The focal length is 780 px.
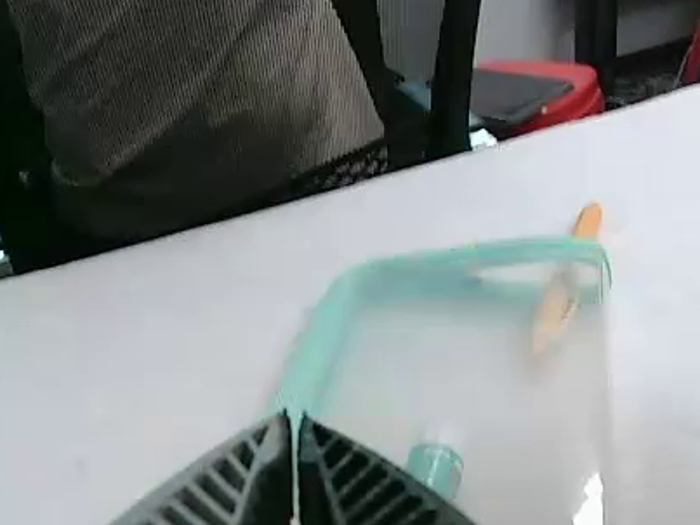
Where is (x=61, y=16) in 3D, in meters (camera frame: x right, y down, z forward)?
(-0.223, -0.189, 0.610)

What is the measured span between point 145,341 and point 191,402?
0.205 ft

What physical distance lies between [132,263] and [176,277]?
4.0cm

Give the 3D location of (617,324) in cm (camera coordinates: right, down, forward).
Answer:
(12.2, 2.8, 35.9)

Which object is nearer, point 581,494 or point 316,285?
point 581,494

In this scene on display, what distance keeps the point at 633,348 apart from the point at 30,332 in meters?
0.306

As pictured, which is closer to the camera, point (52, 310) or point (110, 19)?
point (52, 310)

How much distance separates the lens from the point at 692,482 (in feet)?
0.913

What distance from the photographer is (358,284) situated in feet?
1.371

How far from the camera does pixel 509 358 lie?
0.358m

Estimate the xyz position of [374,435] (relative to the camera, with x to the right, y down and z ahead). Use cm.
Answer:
(1.0, 7.3, 33.0)

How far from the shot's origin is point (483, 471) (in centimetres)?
30.3

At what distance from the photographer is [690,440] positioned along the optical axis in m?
0.294

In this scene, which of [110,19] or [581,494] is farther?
[110,19]

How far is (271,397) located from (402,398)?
58mm

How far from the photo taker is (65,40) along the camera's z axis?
0.630 meters

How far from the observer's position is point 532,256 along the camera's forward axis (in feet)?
1.353

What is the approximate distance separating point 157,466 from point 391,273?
16.8cm

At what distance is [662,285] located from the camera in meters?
0.375

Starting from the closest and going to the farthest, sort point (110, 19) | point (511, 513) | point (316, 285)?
point (511, 513), point (316, 285), point (110, 19)

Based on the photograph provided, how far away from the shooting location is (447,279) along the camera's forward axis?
420mm

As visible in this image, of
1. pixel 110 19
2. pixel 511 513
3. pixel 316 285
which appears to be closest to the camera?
pixel 511 513

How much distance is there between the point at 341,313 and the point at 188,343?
7.7 cm
